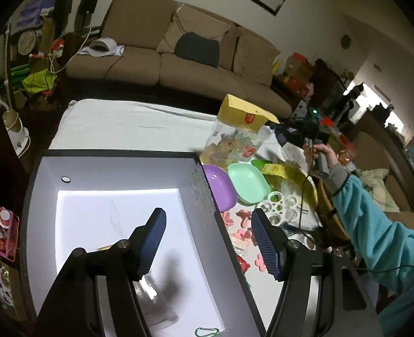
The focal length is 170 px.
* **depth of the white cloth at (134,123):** 43 centimeters
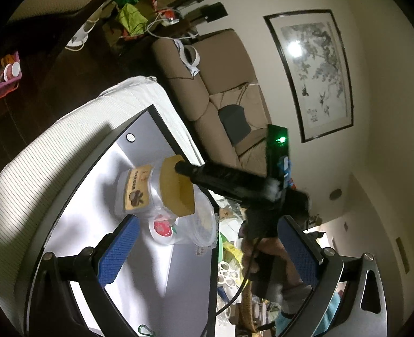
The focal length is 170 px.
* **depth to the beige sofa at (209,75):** 132 centimeters
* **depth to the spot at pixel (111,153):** 27 centimeters
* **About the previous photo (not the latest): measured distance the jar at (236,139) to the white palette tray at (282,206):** 20 centimeters
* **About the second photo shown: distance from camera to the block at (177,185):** 20 centimeters
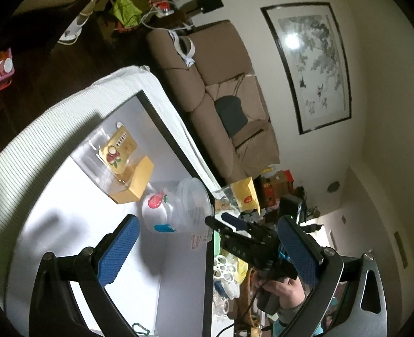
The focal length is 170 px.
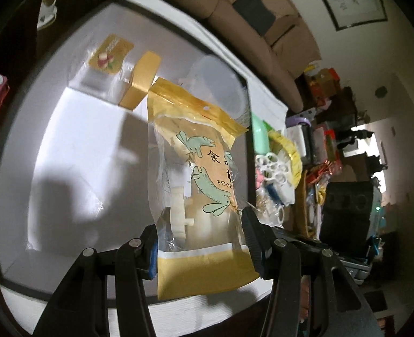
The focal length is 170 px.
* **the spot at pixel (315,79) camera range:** 161 centimeters
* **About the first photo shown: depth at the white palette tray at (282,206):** 38 centimeters
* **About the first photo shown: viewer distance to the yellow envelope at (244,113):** 32 centimeters
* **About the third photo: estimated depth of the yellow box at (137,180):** 24 centimeters
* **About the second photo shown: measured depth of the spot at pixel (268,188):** 14 centimeters
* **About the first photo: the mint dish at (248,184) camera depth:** 46 centimeters
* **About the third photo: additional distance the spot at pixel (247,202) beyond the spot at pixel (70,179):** 31 centimeters
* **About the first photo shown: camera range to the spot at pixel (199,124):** 55 centimeters
